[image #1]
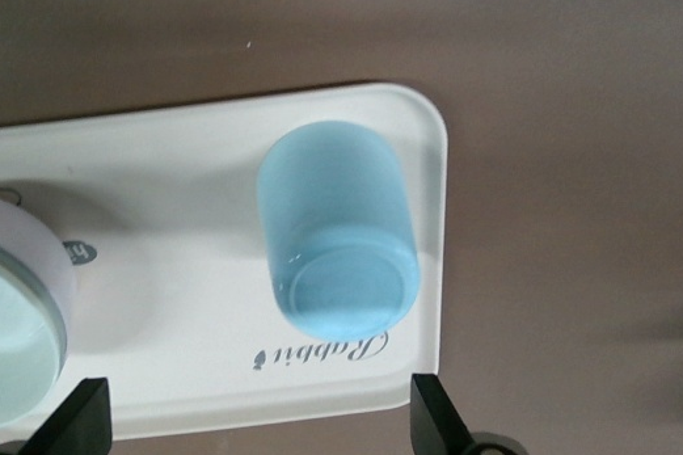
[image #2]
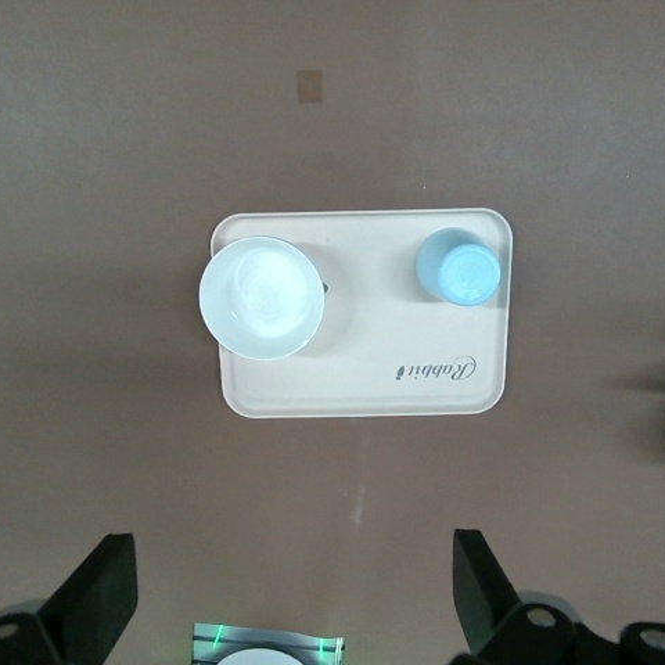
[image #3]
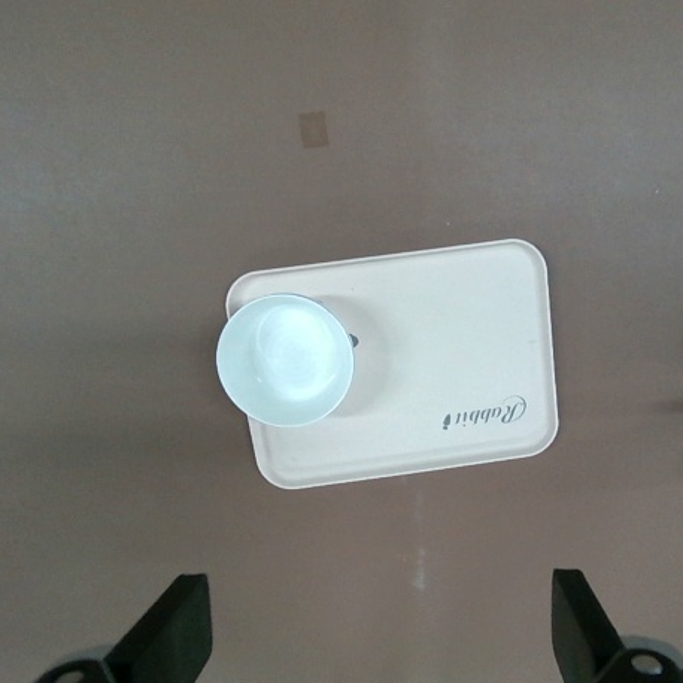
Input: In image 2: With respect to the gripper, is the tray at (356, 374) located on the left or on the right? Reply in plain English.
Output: right
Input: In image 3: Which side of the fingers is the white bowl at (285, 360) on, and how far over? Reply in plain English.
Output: 11.9cm to the left to line up with the white bowl at (285, 360).
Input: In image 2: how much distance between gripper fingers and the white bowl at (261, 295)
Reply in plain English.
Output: The white bowl at (261, 295) is 40.6cm away.
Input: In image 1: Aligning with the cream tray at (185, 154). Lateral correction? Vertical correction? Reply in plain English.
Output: 4.5cm to the left and 7.4cm up, roughly.
